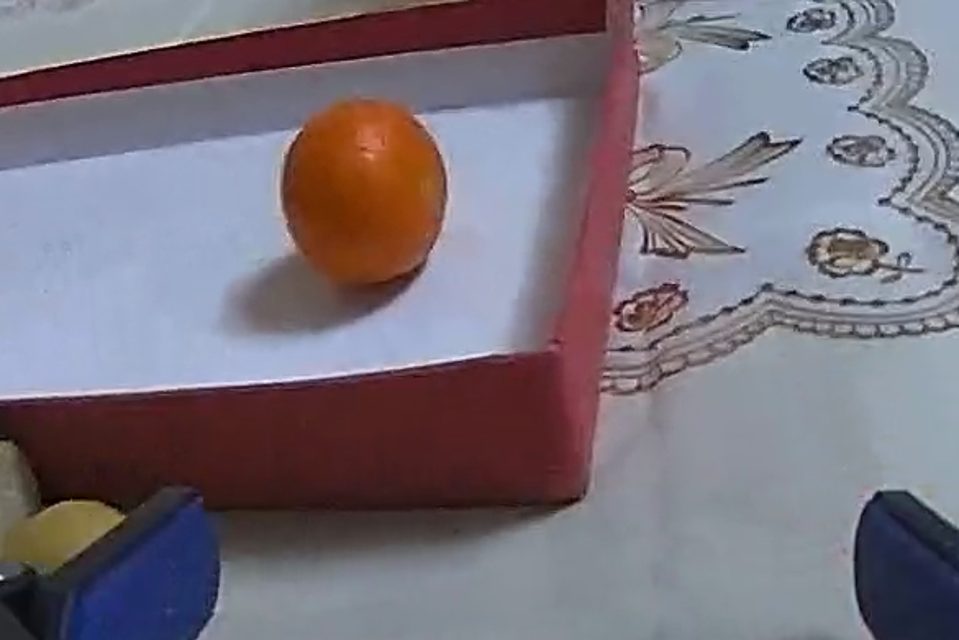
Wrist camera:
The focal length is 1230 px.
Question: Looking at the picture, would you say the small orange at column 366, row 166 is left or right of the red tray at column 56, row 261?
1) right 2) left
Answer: 1

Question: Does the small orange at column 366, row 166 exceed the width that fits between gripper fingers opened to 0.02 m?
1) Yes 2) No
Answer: 1

